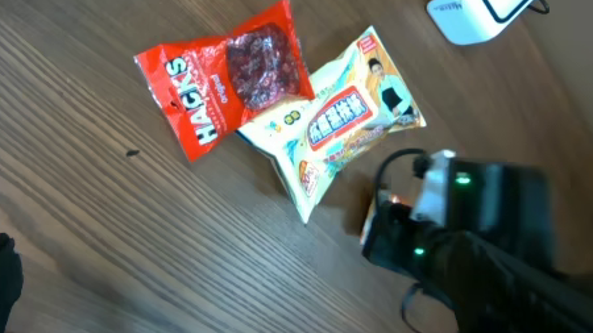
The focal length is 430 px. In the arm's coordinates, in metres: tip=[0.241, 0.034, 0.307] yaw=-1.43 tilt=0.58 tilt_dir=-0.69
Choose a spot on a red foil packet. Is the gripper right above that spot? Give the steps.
Red foil packet: at (216, 76)
Going straight down, the gripper lands at: (76, 115)
Gap right in the picture ≈ 0.123 m
Gap up in the picture ≈ 0.036 m
Picture right, in the arm's axes = (cos(yaw), sin(yaw)) = (cos(-1.43), sin(-1.43)) = (0.140, -0.990)
Picture up, in the arm's axes = (-sin(yaw), cos(yaw)) = (0.990, 0.140)
Move = gap right × picture right + gap up × picture up = 0.123 × (0.140, -0.990) + 0.036 × (0.990, 0.140) = (0.053, -0.117) m
Target = tip + move = (0.241, 0.034) + (0.053, -0.117) = (0.294, -0.083) m
Distance to move = √(0.053² + (-0.117)²) = 0.128 m
Lined up (within 0.02 m)? 0.128 ≥ 0.02, so no
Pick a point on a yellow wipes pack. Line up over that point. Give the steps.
Yellow wipes pack: at (310, 134)
Going straight down, the gripper lands at: (76, 115)
Gap right in the picture ≈ 0.238 m
Gap up in the picture ≈ -0.027 m
Picture right, in the arm's axes = (cos(yaw), sin(yaw)) = (cos(-1.43), sin(-1.43)) = (0.140, -0.990)
Picture up, in the arm's axes = (-sin(yaw), cos(yaw)) = (0.990, 0.140)
Move = gap right × picture right + gap up × picture up = 0.238 × (0.140, -0.990) + (-0.027) × (0.990, 0.140) = (0.007, -0.239) m
Target = tip + move = (0.241, 0.034) + (0.007, -0.239) = (0.248, -0.205) m
Distance to move = √(0.007² + (-0.239)²) = 0.239 m
Lined up to begin with (within 0.02 m)? 0.239 ≥ 0.02, so no
